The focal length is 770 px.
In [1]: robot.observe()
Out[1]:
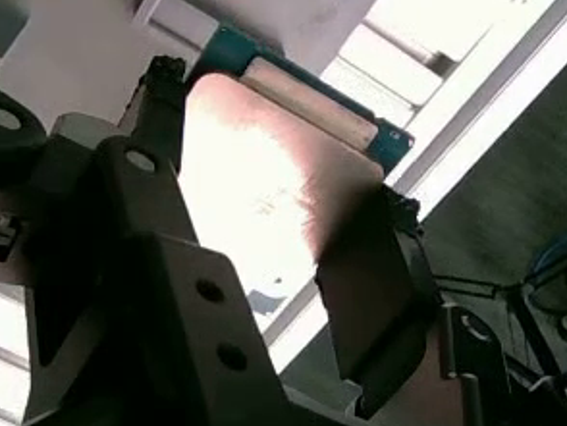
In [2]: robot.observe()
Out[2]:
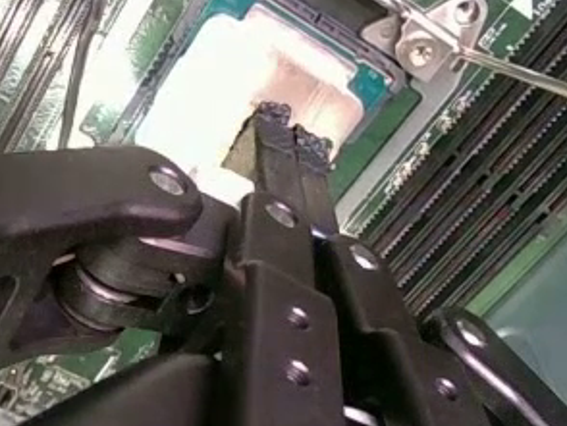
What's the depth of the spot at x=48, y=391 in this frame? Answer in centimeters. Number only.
22.8
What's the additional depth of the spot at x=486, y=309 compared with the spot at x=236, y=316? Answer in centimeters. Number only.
12.9
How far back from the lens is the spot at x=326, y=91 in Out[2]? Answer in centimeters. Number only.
17.5
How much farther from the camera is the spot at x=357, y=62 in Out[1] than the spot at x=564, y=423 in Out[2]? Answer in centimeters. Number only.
19.8
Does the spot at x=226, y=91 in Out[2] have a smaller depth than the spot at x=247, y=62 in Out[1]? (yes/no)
no
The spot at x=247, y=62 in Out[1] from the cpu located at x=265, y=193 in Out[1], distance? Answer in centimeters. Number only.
2.7
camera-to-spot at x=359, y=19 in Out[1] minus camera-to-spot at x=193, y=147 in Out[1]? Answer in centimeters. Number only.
15.2
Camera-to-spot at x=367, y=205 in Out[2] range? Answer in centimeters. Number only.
19.9
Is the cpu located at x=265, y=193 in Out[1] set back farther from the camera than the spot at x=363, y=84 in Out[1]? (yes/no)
no
